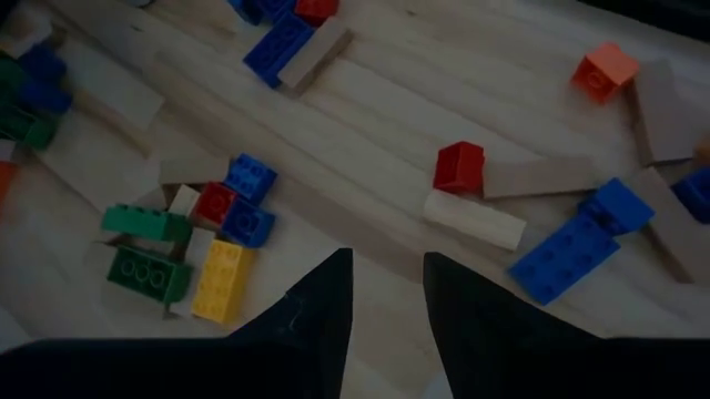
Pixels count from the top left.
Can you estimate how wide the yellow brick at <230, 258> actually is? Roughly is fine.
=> 4 centimeters.
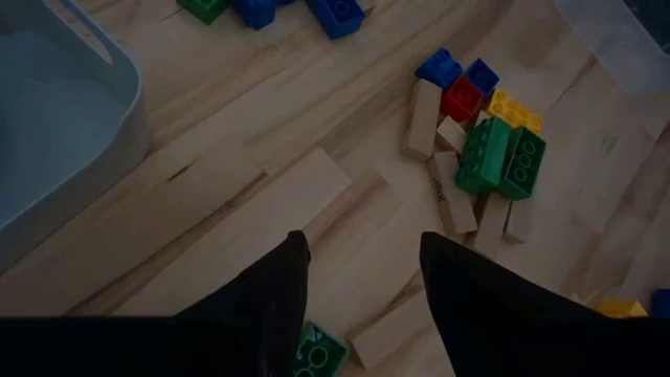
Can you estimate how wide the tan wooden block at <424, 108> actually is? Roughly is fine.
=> 3 centimeters.
